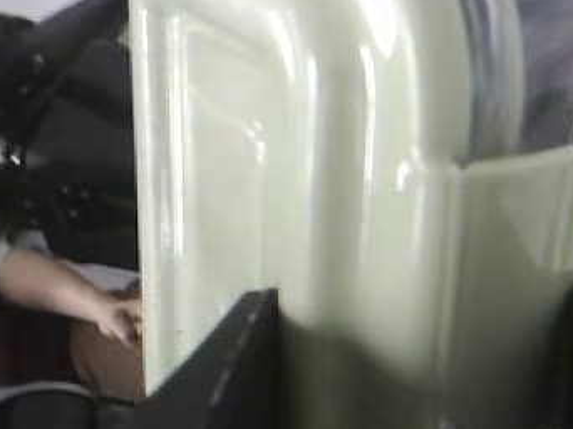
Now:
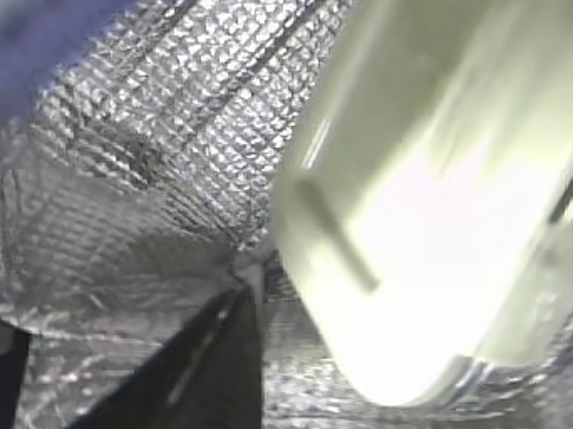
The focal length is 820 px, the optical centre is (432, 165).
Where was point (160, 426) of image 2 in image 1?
on the gripper
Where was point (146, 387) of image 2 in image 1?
on the gripper
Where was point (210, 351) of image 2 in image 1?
on the gripper
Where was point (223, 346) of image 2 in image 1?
on the gripper
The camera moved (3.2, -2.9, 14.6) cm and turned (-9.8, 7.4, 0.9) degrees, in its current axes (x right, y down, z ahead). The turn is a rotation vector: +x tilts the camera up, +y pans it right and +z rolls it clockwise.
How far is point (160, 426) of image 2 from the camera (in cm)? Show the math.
Match in image 1: it moves with the camera, so can't triangulate
Estimated depth ≈ 8.1 cm
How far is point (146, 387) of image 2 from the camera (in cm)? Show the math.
Match in image 1: it moves with the camera, so can't triangulate
Estimated depth ≈ 8.8 cm
